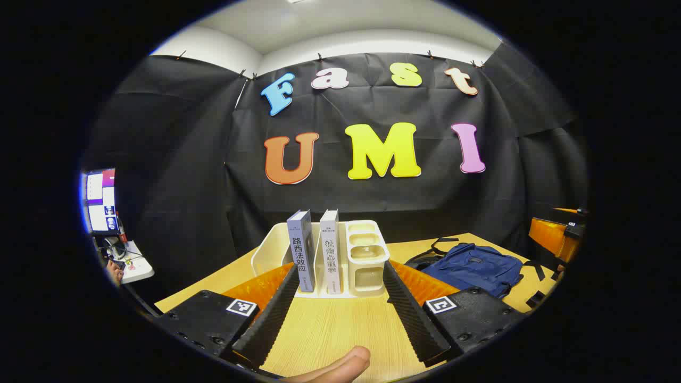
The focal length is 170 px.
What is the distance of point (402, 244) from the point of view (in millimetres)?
707

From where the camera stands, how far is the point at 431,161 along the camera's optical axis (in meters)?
0.682

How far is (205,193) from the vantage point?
679 mm

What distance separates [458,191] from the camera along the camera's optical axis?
0.657 meters

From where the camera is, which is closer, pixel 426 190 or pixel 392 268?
pixel 392 268

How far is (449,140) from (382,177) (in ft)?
1.325

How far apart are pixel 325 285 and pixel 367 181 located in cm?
51.8

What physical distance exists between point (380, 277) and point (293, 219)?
0.245m

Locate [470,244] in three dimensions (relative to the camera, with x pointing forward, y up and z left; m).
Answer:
(0.401, -0.188, -0.425)

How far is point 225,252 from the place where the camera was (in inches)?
29.66

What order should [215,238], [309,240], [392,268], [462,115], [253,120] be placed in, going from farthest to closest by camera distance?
[253,120] → [215,238] → [462,115] → [309,240] → [392,268]

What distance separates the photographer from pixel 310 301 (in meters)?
0.330

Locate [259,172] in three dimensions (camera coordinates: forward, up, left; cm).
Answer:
(80.9, 13.1, 41.8)

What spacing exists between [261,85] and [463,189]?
1.397m

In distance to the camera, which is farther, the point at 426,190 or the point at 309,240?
the point at 426,190

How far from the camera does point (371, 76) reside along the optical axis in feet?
2.354

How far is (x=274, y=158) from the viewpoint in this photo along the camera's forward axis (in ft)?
2.634

